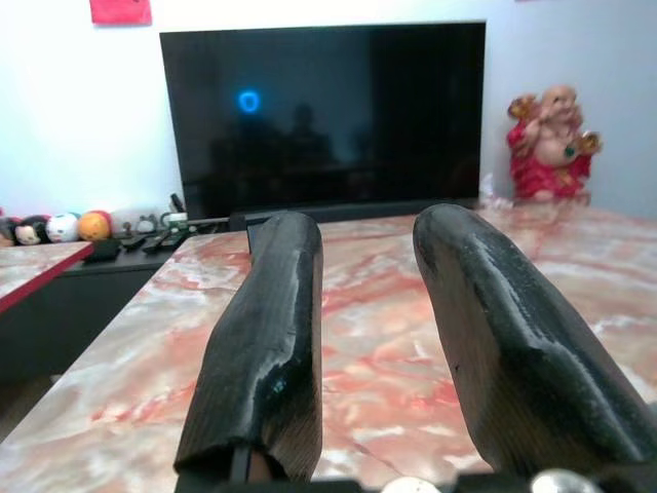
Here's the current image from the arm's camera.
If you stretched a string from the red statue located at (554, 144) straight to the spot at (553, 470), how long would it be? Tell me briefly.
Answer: Estimated: 1.596 metres.
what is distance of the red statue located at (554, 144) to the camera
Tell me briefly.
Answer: That's 1.426 metres.
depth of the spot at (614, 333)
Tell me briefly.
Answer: The camera is 0.390 metres from the spot at (614, 333).
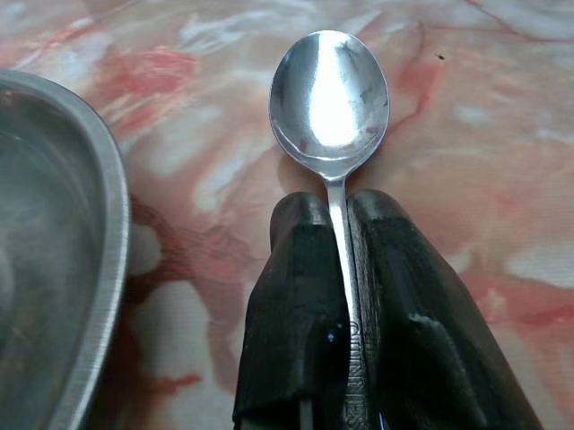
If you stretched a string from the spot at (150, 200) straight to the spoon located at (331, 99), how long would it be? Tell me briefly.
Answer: Estimated: 0.074 metres.
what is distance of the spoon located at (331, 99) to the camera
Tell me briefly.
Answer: That's 0.130 metres.
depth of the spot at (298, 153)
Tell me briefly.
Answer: The camera is 0.132 metres from the spot at (298, 153).
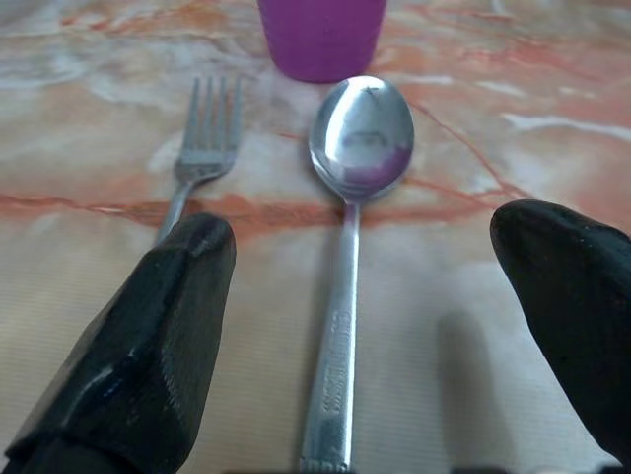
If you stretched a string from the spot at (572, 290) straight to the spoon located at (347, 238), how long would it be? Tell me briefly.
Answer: Estimated: 0.070 metres.
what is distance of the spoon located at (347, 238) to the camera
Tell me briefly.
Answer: That's 0.133 metres.
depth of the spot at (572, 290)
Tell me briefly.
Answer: The camera is 0.073 metres from the spot at (572, 290).
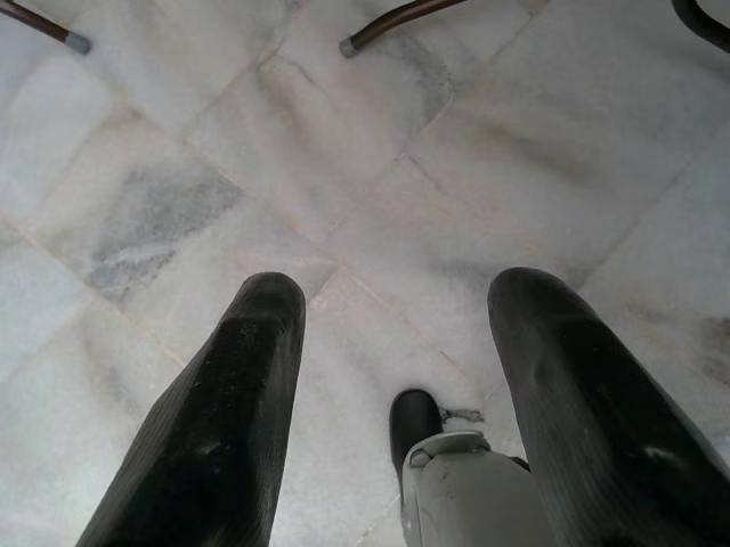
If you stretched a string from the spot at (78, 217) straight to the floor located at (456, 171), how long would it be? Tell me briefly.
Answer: Estimated: 0.568 metres.
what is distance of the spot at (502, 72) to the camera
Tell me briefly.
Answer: That's 0.709 metres.
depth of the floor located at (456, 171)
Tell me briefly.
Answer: The camera is 0.687 metres from the floor located at (456, 171).
